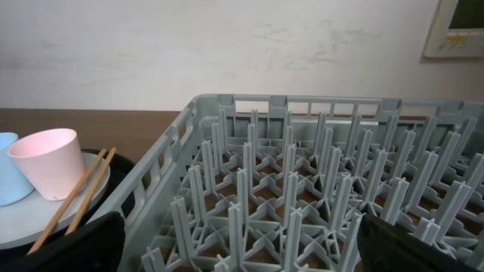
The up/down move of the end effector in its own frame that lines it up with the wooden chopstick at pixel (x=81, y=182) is 131 mm down.
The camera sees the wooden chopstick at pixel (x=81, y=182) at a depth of 341 mm.
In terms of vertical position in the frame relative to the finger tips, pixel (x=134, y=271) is further down.
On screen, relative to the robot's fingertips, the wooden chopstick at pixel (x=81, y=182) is higher.
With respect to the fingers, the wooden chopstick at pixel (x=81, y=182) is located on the left.
